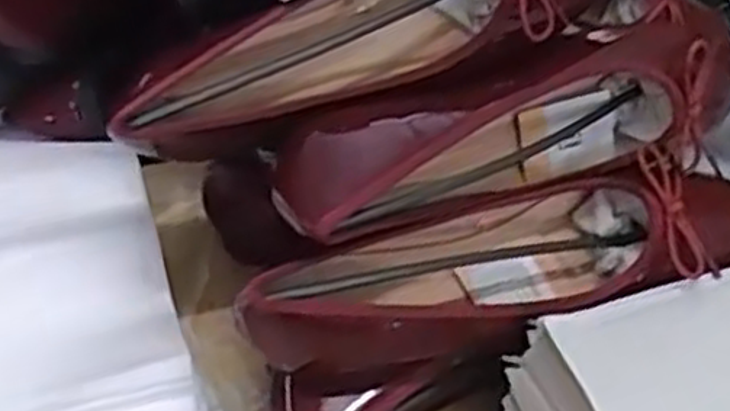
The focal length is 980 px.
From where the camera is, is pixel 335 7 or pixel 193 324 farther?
pixel 193 324

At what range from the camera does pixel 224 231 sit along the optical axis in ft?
1.897

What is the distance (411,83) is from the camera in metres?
0.461

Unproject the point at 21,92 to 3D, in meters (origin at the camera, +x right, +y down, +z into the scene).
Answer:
(-0.220, -0.072, 0.623)

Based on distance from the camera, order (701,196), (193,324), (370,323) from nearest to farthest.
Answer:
1. (370,323)
2. (701,196)
3. (193,324)

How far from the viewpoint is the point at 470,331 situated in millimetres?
445

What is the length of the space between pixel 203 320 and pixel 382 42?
195mm

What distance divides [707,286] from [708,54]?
11.2 cm

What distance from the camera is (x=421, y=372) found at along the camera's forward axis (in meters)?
0.464

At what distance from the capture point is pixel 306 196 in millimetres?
464

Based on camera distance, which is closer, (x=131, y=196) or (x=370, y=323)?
(x=370, y=323)

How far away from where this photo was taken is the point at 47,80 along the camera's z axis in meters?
0.620

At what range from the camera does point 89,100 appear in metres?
0.629

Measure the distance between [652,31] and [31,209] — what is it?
35.7 cm

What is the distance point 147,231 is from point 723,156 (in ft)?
1.211

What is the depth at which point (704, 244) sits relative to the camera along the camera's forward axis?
0.469 m

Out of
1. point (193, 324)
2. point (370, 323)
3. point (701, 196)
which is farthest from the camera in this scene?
point (193, 324)

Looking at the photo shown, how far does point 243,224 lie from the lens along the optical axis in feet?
1.883

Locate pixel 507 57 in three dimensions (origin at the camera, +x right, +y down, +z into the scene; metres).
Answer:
(0.067, -0.069, 0.459)

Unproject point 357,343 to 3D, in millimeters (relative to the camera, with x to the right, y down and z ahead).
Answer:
(-3, 63, 454)

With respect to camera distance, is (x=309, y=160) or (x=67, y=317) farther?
(x=67, y=317)

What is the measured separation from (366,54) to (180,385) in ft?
0.587

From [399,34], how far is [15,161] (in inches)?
10.50
